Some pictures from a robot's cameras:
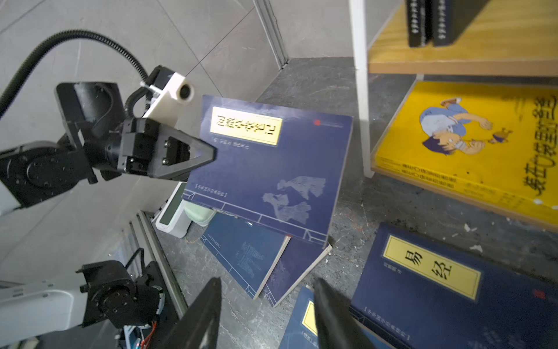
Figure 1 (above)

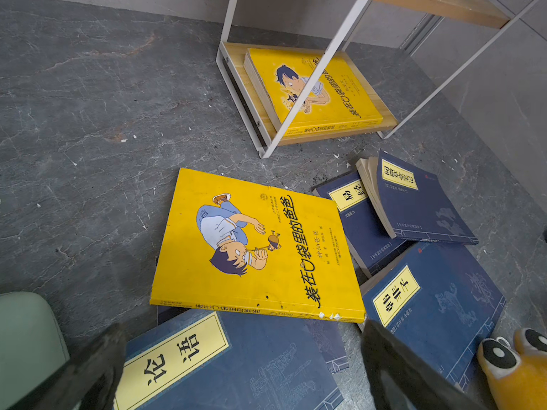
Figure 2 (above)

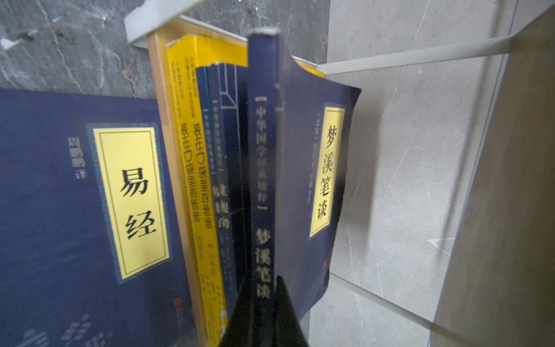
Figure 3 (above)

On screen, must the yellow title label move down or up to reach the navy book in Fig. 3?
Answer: down
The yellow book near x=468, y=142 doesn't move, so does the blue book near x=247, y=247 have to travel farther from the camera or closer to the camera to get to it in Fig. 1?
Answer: closer
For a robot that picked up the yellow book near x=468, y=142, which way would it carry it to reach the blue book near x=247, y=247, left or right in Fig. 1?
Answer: left
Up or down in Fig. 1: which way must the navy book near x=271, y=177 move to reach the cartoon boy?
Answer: up
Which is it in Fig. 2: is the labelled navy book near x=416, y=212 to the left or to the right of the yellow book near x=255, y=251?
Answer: right
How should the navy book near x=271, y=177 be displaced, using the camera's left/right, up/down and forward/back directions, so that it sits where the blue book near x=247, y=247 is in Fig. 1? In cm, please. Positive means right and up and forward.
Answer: [-4.2, -12.4, +14.5]
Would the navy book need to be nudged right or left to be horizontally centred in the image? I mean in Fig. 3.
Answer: right
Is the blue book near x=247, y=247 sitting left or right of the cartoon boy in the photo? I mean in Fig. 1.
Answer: left
